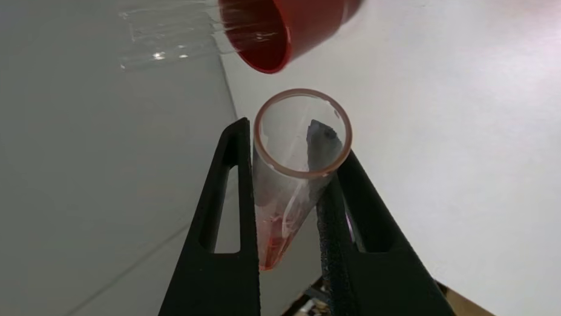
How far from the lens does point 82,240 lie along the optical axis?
1.644ft

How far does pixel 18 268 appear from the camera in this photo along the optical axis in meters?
0.45

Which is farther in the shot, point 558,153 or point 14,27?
point 14,27

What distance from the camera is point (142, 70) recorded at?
47.7cm

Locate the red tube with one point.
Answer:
(288, 185)

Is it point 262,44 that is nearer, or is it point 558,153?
point 558,153

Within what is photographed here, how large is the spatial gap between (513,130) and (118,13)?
1.330 feet

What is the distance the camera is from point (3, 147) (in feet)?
1.29

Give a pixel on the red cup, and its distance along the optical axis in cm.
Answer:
(288, 6), 26.9 cm

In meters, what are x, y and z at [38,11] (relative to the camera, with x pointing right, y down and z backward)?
(-0.246, -0.148, -0.371)

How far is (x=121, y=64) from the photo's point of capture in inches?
17.88

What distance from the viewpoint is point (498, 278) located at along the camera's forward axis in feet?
1.28

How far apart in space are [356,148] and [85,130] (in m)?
0.32

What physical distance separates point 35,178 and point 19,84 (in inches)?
4.42

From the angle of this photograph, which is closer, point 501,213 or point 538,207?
point 538,207

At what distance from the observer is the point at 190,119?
0.56m

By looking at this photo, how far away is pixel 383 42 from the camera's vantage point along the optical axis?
1.109 feet

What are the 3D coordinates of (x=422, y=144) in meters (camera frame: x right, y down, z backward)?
(0.130, -0.013, -0.370)

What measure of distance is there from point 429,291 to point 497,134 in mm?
275
